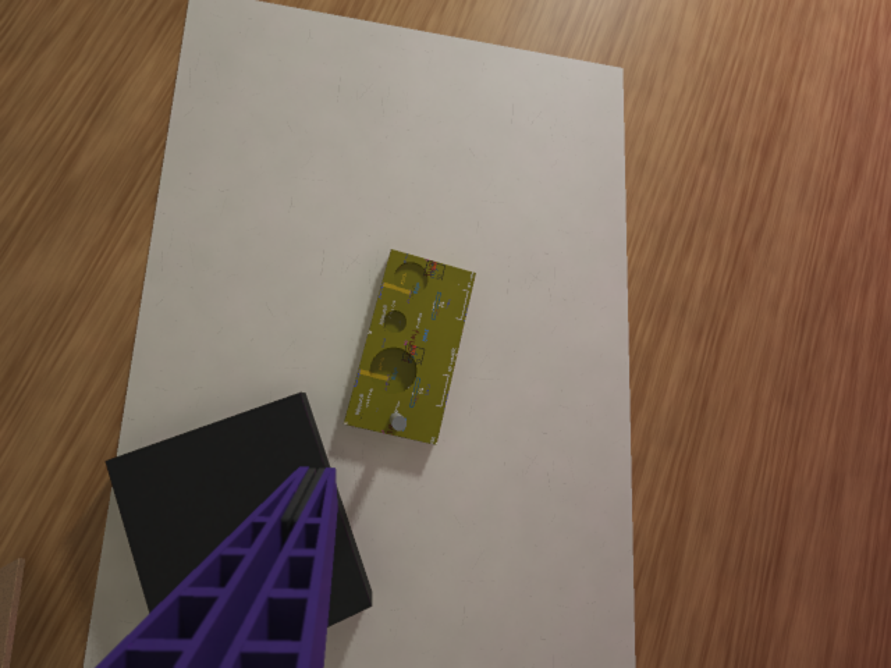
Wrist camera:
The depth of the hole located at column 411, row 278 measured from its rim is 0.3 cm.
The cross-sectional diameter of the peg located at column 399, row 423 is 1.0 cm.
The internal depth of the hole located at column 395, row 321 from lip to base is 0.6 cm.
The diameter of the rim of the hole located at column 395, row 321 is 2.0 cm.
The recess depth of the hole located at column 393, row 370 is 1.0 cm.
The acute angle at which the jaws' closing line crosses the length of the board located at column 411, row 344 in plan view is 78°.
